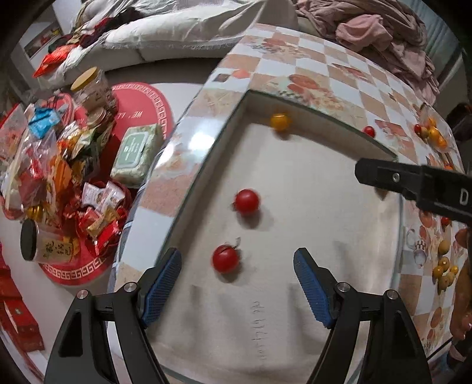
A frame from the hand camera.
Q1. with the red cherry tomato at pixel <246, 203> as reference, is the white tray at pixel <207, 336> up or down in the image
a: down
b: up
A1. a

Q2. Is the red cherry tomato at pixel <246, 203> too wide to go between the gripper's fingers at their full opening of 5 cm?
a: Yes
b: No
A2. b

